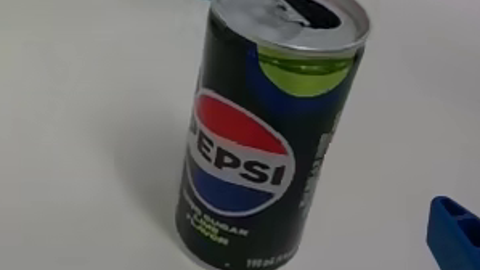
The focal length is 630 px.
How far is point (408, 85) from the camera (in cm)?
36.6
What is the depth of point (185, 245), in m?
0.24
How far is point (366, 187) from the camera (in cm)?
28.6
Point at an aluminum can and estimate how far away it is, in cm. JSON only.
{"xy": [273, 129], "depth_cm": 19.9}
